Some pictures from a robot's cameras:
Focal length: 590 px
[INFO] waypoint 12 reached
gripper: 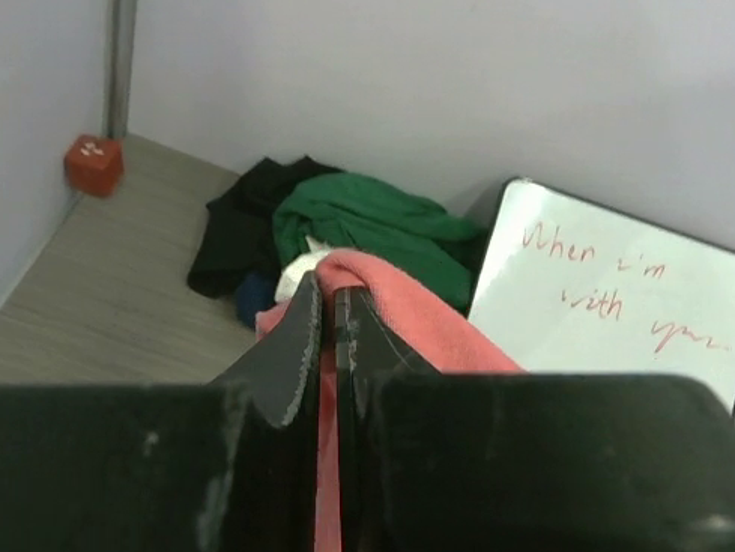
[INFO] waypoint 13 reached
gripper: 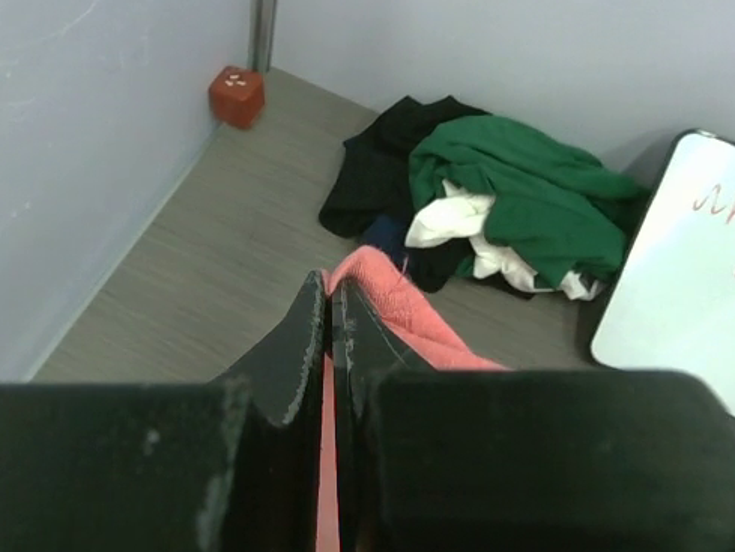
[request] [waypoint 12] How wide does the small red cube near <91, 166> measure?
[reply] 7.8 centimetres.
